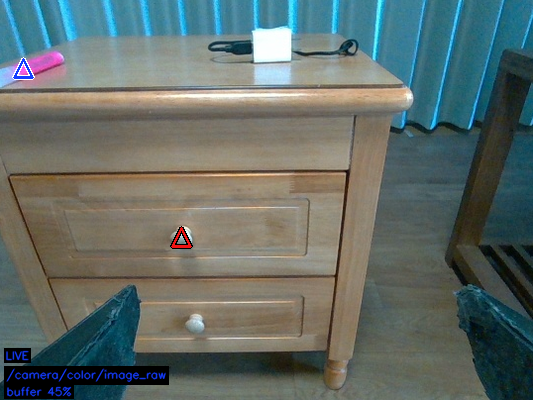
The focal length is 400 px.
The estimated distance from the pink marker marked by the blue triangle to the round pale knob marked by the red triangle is 253 mm.
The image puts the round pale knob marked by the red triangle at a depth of 443 mm.
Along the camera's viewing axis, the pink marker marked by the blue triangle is 427 mm out.
